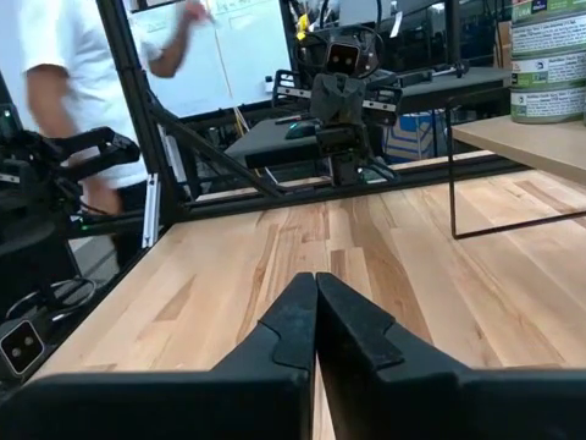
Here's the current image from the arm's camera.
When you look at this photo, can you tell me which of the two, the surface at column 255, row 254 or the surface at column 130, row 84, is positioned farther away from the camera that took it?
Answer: The surface at column 130, row 84.
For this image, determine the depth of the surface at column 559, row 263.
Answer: Approximately 42.7 centimeters.
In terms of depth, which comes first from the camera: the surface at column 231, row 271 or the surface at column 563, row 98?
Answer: The surface at column 563, row 98.
